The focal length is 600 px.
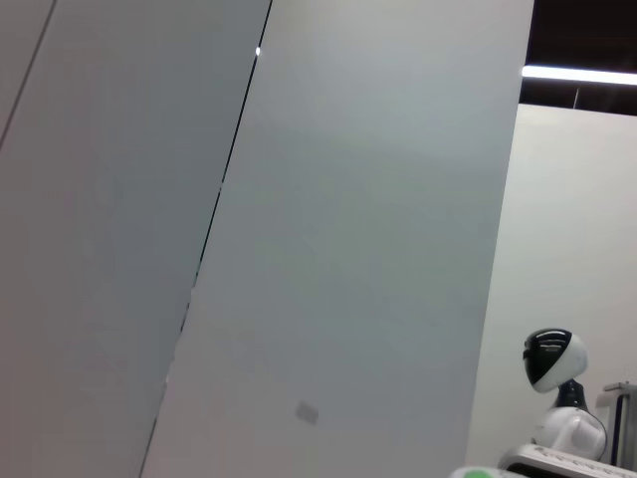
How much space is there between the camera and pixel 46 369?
579 millimetres

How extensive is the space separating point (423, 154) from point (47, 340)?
1.784ft

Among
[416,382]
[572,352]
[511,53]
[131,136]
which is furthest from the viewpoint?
[572,352]

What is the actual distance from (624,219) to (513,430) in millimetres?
982

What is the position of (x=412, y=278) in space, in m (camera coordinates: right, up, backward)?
(0.136, -0.049, -0.818)

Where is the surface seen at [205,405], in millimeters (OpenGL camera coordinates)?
(-141, -217, -806)

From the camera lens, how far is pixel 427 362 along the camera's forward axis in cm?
78.5

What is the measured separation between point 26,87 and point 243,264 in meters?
0.41

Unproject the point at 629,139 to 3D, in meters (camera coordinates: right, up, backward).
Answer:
(1.366, 0.440, -2.638)

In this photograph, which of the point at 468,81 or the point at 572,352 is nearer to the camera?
the point at 468,81

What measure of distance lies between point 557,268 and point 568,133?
0.62 meters

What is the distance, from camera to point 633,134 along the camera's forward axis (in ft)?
8.67

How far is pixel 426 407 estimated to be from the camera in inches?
30.28

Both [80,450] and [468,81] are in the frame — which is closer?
[80,450]

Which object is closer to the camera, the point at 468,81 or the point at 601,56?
the point at 468,81

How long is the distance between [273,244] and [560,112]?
2.29 metres

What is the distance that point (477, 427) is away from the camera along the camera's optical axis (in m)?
2.38

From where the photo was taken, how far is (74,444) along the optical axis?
0.64 meters

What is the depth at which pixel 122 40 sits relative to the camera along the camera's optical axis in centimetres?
61.3

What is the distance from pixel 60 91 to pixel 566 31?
3421mm

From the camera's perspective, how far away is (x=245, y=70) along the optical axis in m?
0.91

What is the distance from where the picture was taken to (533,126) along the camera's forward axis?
2.72 m

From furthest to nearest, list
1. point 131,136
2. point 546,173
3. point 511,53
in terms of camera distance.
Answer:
point 546,173 → point 511,53 → point 131,136
